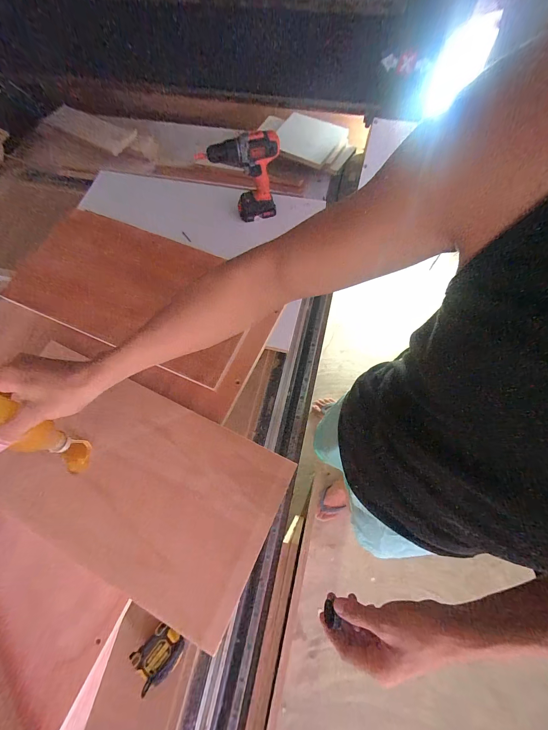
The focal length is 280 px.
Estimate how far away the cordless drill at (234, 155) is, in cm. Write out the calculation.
Edge pixels: (244, 132), (244, 222)
Physical size ≈ 25.5 cm
Size in the image = 222 − 132 = 90 px
Depth = focal length × physical size ÷ size in the image = 280 × 25.5 ÷ 90 = 79.3 cm
